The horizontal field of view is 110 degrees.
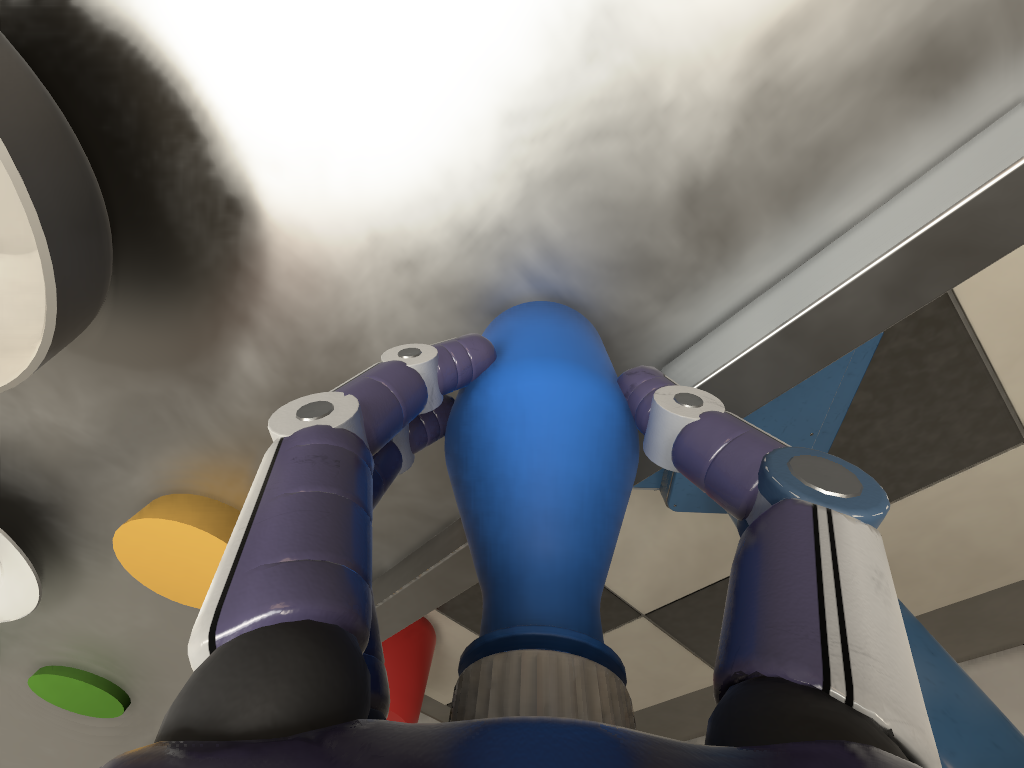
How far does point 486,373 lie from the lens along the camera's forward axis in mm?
113

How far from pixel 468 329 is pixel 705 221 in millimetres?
117

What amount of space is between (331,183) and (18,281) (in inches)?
6.55

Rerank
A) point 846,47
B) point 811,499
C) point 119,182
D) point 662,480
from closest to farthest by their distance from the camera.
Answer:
point 811,499
point 846,47
point 119,182
point 662,480

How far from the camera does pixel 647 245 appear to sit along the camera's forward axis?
6.35 inches

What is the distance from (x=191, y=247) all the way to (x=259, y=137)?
6.6 cm

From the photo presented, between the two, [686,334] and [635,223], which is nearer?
[635,223]

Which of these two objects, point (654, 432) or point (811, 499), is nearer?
point (811, 499)

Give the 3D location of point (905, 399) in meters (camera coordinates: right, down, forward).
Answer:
(1.216, 0.048, 1.120)

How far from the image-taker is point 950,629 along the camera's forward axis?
5.319 feet

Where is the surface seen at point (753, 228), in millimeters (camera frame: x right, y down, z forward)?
(104, -67, 156)

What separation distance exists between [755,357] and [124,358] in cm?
32.6

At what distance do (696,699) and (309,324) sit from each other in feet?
9.280

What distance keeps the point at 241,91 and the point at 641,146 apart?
0.161 meters

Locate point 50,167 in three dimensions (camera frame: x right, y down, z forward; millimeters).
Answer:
(-157, -74, 123)

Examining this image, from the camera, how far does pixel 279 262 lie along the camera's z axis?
175 millimetres

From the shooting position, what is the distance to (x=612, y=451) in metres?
0.096

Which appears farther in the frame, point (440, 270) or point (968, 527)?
point (968, 527)

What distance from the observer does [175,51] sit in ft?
0.460

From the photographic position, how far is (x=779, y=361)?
0.495 feet

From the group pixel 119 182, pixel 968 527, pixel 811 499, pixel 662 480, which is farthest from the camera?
pixel 968 527

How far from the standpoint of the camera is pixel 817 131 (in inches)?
5.47

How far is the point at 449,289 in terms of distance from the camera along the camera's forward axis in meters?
0.176
